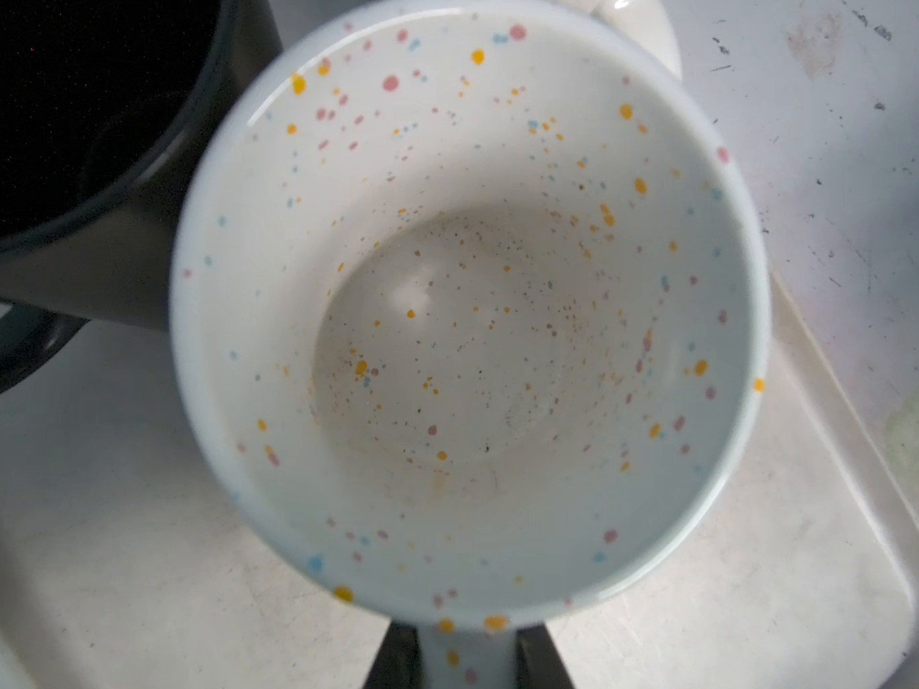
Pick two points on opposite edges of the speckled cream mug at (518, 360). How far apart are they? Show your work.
Real span: about 8.6 cm
Edges: (248, 90), (688, 530)
Span in the image = sqrt((688 - 248)^2 + (530 - 90)^2) = 622 px
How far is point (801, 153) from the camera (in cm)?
19.1
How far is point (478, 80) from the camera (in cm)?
7.9
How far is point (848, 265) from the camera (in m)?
0.191
